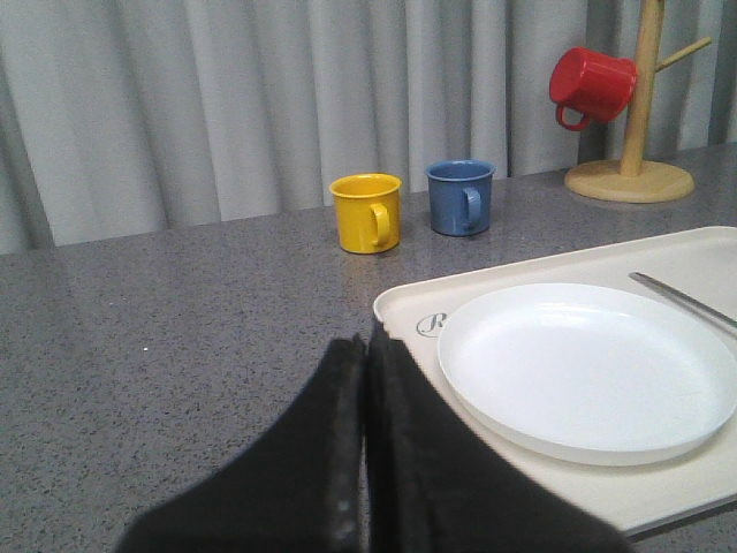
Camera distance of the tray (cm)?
29.3
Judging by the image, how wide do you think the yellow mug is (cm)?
6.8
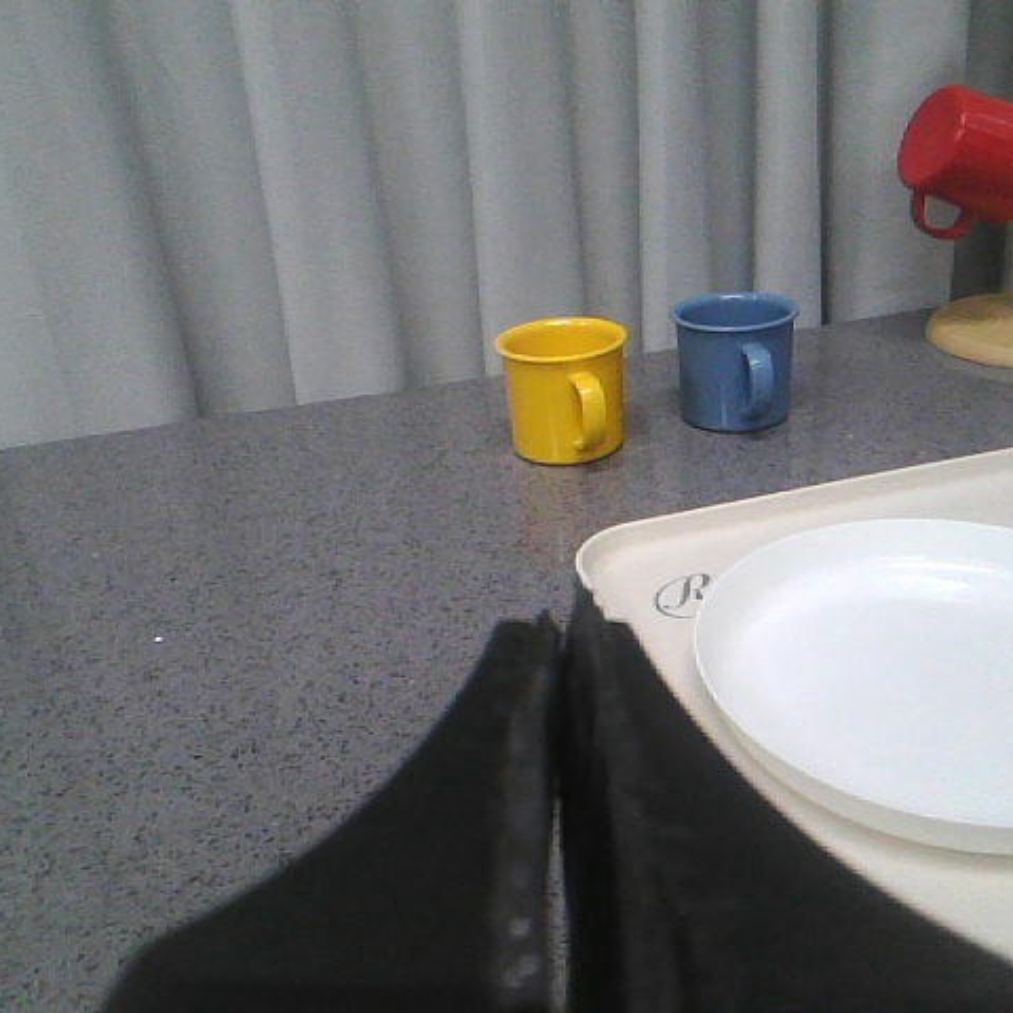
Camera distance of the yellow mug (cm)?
57.5
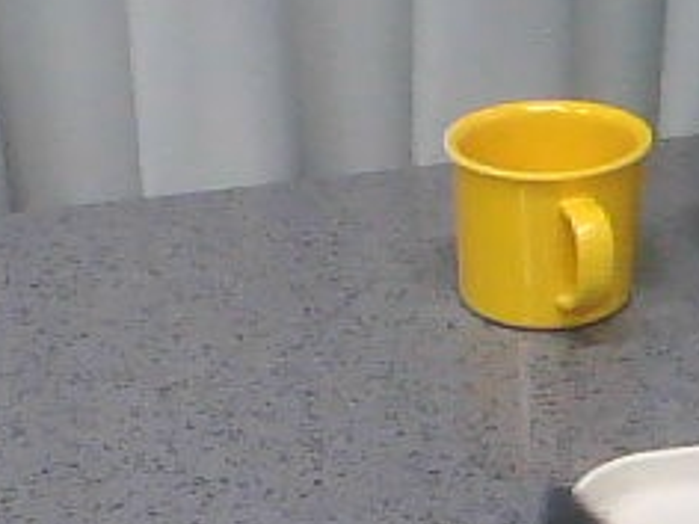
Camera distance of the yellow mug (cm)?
58.7
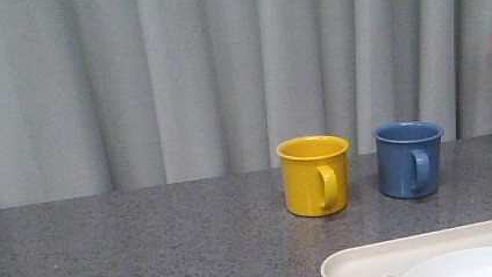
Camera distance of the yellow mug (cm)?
57.5
